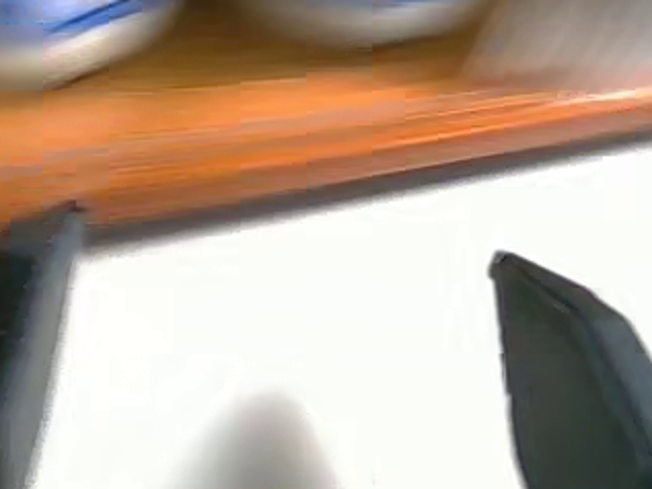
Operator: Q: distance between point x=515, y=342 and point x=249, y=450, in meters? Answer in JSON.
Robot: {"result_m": 0.051}
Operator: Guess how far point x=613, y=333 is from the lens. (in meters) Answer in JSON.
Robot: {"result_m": 0.092}
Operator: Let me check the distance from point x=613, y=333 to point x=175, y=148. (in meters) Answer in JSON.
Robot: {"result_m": 0.085}
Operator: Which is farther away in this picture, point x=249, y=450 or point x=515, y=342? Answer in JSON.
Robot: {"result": "point x=249, y=450"}
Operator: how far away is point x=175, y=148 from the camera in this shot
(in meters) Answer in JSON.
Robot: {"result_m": 0.147}
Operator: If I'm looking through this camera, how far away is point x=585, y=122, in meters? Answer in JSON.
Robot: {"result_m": 0.197}
